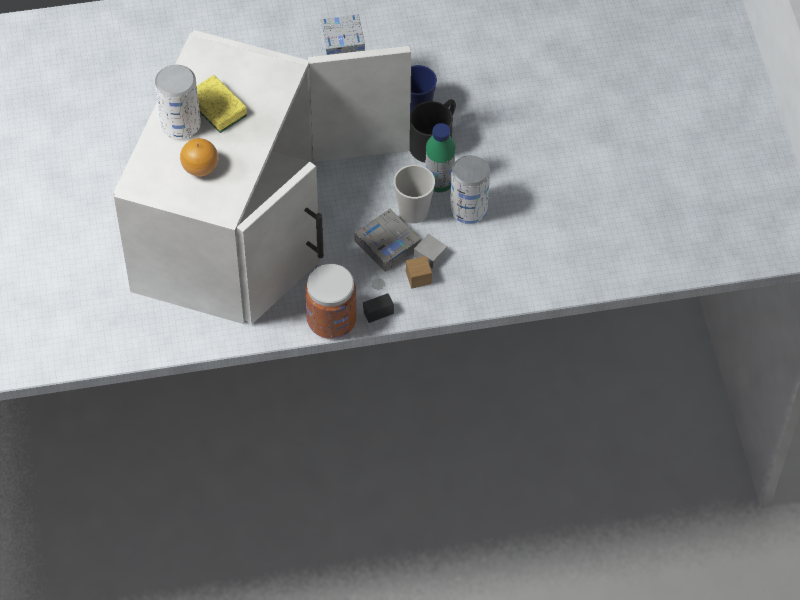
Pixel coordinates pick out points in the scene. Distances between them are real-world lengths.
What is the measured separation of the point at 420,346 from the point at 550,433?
34.7cm

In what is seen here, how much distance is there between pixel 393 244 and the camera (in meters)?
3.917

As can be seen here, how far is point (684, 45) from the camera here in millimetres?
4193

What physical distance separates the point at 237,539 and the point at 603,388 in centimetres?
84.9

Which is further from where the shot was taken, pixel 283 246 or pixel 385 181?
pixel 385 181

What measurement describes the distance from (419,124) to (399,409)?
922mm

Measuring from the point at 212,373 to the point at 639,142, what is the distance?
1.219 metres

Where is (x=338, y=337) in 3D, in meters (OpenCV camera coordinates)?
(-0.104, 0.064, 3.840)

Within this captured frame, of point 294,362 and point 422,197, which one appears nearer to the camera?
point 422,197

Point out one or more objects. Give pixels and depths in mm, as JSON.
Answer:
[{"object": "block", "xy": [431, 250], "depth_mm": 3915}]

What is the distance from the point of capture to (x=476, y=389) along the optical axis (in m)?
4.829

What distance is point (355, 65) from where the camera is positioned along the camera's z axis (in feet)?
12.549

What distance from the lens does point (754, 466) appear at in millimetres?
4684

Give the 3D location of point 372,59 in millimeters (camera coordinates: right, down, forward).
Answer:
(-46, -406, 3818)

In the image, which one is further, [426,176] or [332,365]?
[332,365]

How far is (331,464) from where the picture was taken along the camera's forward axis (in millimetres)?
4729

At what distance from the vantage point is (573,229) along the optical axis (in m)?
3.971

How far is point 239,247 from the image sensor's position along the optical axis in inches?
144.49
